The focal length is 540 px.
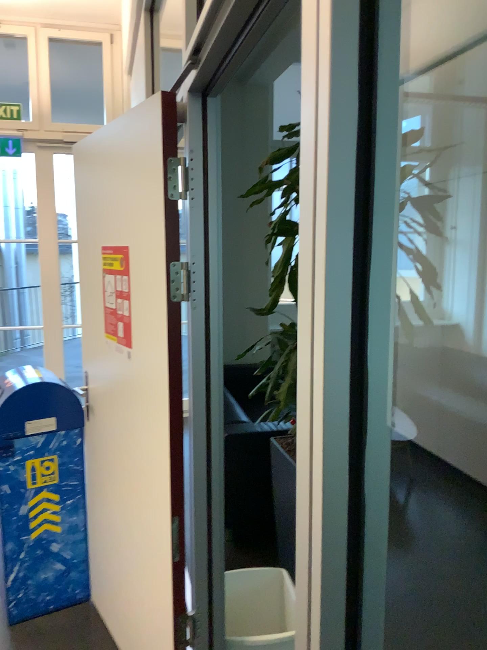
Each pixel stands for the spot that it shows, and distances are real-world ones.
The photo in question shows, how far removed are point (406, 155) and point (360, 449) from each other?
2.06m

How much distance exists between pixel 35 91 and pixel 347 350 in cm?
480

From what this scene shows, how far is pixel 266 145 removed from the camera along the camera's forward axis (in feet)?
14.5

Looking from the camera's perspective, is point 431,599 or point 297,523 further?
point 431,599

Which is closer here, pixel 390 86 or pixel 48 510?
pixel 390 86

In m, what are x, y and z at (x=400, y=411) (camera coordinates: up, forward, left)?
(-0.59, 3.38, -1.00)

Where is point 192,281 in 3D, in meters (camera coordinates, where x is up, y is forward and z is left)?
(0.11, 1.61, 0.15)

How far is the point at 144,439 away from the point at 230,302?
308 cm

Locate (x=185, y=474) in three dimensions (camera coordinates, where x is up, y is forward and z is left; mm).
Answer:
(-491, 1687, 180)

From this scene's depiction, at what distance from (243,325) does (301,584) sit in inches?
161

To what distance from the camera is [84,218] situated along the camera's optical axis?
2201 mm

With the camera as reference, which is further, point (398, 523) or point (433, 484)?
point (433, 484)

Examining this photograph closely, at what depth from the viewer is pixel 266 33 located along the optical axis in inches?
42.7

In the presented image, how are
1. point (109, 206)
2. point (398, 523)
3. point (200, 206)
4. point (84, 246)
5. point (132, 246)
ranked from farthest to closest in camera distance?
point (398, 523) > point (84, 246) > point (109, 206) > point (132, 246) > point (200, 206)

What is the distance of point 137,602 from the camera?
192cm

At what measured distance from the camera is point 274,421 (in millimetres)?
2688

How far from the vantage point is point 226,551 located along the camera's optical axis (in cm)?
306

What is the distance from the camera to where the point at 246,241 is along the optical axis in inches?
189

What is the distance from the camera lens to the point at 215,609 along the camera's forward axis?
1781 millimetres

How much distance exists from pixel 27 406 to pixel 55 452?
0.25m

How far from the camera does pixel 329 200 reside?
0.61 meters

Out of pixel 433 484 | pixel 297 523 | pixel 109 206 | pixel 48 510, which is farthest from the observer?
pixel 433 484

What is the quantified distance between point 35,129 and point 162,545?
4056 mm
